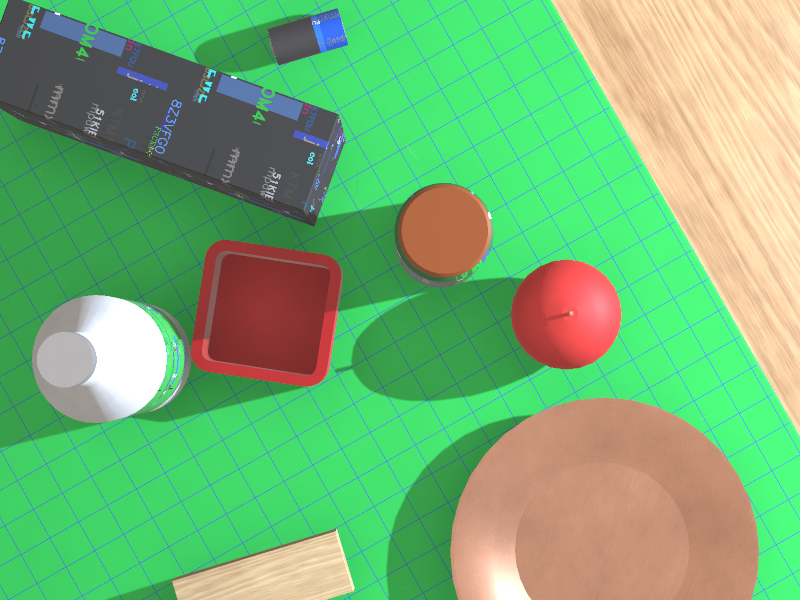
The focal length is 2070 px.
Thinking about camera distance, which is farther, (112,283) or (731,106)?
(731,106)

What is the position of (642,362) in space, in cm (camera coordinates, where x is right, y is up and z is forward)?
(16.6, -4.3, 141.6)

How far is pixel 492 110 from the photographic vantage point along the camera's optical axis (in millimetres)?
1420

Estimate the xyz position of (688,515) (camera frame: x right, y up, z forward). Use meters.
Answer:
(0.196, -0.146, 1.408)

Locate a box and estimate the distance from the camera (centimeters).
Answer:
(167,112), 126.7 centimeters

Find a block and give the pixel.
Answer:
(275, 574)

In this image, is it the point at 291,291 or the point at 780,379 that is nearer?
the point at 291,291

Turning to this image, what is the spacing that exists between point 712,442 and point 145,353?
1.375 ft

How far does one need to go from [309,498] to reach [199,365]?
12.5 cm

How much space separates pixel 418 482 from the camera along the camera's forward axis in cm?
141.4

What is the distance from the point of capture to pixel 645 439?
1.402 metres

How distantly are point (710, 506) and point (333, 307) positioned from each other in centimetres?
28.9

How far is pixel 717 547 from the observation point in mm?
1401

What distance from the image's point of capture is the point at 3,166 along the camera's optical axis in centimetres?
141.9

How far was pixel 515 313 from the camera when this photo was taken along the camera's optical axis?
136.9 centimetres

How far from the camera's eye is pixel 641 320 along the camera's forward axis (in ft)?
4.647

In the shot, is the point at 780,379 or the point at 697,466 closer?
the point at 697,466

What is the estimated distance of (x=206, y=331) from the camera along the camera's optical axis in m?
1.381

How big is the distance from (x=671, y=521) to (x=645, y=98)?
94.7 centimetres
